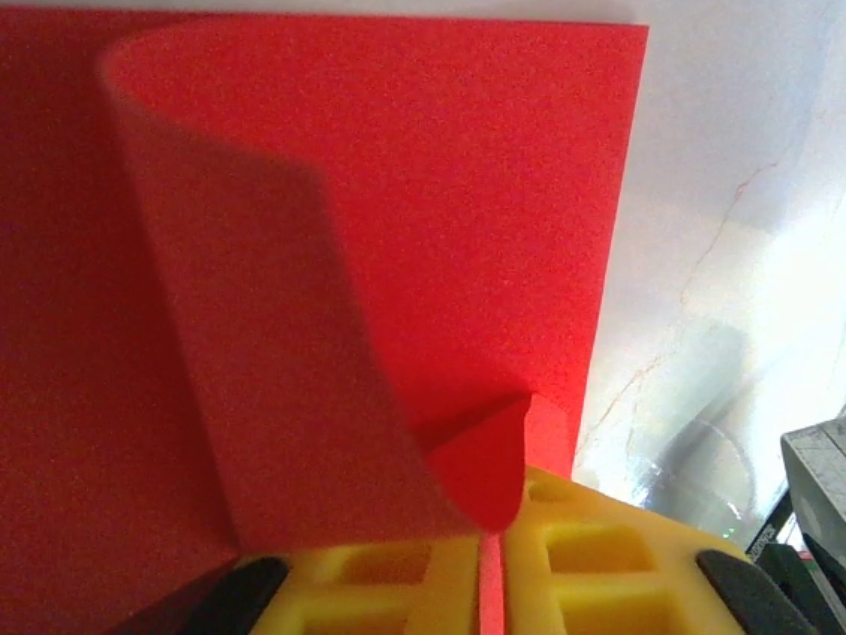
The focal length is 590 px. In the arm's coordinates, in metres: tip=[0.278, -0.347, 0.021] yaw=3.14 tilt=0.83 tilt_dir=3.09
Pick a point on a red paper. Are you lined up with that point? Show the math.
Red paper: pixel (378, 196)
Where the gripper would land, going straight down: (475, 484)
Offset right in the picture ≈ -0.015 m
Offset up in the picture ≈ 0.054 m
Picture right, in the arm's axes = (cos(yaw), sin(yaw)) = (cos(3.14), sin(3.14)) = (-1.000, 0.002)
Picture up, in the arm's axes = (-sin(yaw), cos(yaw)) = (-0.002, -1.000)
Move = offset right × picture right + offset up × picture up = -0.015 × (-1.000, 0.002) + 0.054 × (-0.002, -1.000) = (0.015, -0.054) m
New position = tip + move = (0.278, -0.347) + (0.015, -0.054) = (0.293, -0.401) m
Distance to move = √(0.015² + (-0.054)²) = 0.056 m
Lined up (within 0.02 m)? 0.056 ≥ 0.02, so no
